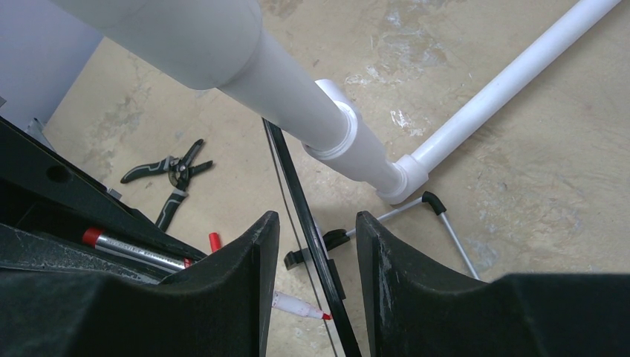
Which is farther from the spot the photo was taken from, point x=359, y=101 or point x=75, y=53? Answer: point x=75, y=53
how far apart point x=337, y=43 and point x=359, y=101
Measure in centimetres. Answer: approximately 9.1 cm
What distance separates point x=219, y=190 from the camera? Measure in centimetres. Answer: approximately 42.9 cm
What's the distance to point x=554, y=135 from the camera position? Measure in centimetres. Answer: approximately 29.3 cm
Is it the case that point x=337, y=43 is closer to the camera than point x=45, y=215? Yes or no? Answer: no
